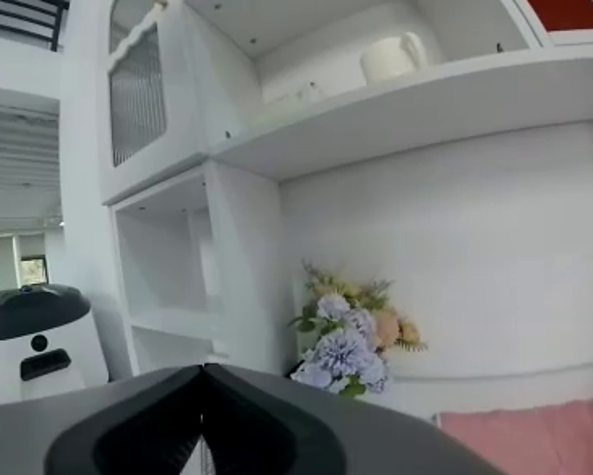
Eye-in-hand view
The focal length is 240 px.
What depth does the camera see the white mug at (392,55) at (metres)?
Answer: The depth is 0.306 metres.
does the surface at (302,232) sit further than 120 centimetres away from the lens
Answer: no
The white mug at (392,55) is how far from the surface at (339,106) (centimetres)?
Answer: 12.9 centimetres
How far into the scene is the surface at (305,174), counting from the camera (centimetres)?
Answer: About 54.8 centimetres from the camera.
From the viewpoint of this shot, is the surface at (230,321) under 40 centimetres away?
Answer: yes
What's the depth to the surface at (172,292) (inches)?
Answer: Roughly 21.3 inches.
